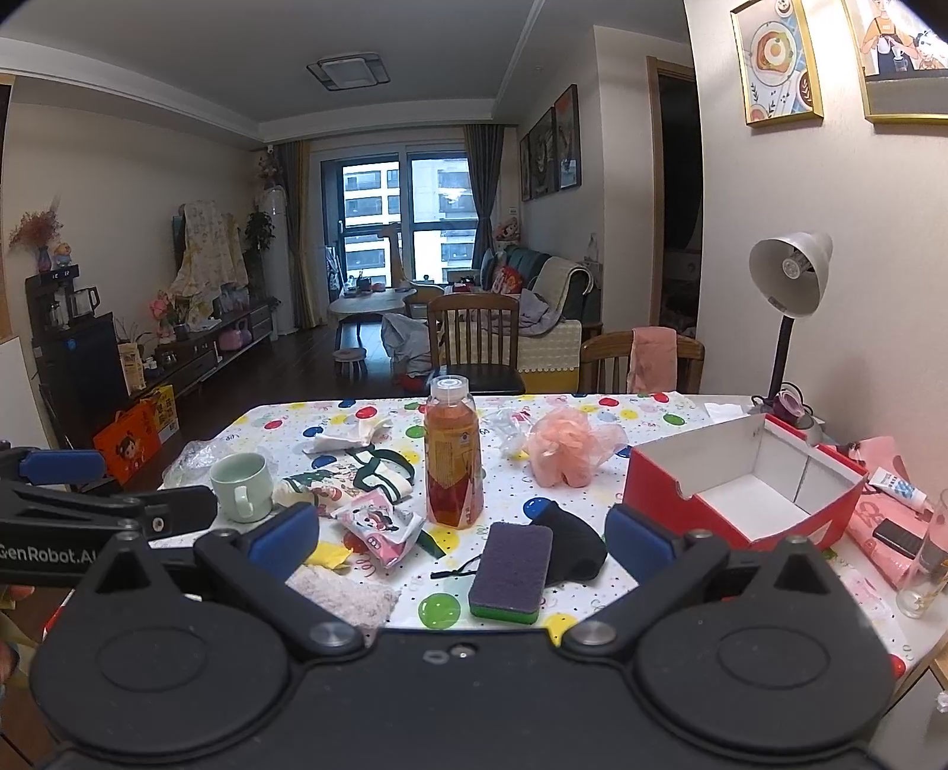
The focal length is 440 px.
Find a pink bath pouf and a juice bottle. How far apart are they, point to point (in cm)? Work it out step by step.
Pink bath pouf: at (563, 445), depth: about 57.3 cm
Juice bottle: at (452, 453), depth: about 49.3 cm
Gap in the image plane: about 14.4 cm
Depth gap = 57.3 - 49.3 = 8.0 cm
Total distance = sqrt(gap in the image plane^2 + depth gap^2) = sqrt(14.4^2 + 8.0^2) = 16.5 cm
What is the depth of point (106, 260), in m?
2.112
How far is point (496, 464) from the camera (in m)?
0.671
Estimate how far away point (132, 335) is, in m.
2.455
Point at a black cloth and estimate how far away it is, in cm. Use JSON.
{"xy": [572, 547], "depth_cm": 45.3}
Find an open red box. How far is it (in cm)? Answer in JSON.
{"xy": [743, 488], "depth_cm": 55.4}
